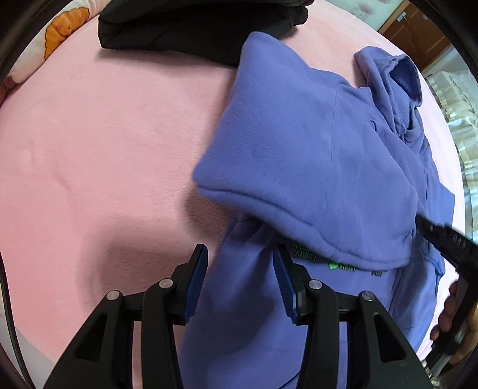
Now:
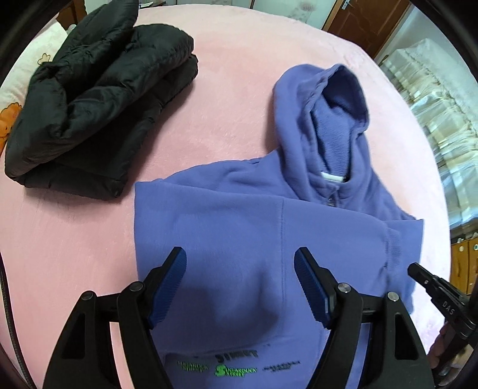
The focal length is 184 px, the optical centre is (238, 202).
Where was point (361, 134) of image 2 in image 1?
[416, 108]
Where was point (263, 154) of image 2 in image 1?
[356, 89]
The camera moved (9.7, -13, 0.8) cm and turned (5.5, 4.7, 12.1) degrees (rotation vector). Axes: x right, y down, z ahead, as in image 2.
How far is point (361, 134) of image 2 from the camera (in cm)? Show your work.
In image 1: (416, 108)
Lens distortion: too large to triangulate
Estimated depth ≈ 23.9 cm
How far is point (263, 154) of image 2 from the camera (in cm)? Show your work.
In image 1: (356, 89)
Lens distortion: too large to triangulate
Estimated depth ≈ 22.4 cm
